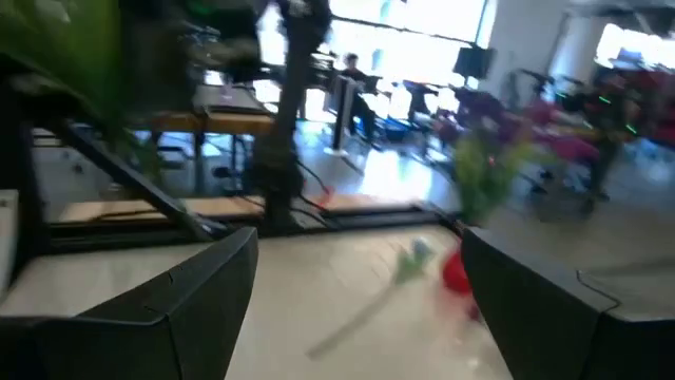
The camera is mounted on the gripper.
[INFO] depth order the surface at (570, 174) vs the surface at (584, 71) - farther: surface at (584, 71)
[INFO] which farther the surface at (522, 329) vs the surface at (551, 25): surface at (551, 25)
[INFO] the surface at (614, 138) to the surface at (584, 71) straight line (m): 1.40
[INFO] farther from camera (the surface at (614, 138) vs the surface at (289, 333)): surface at (614, 138)
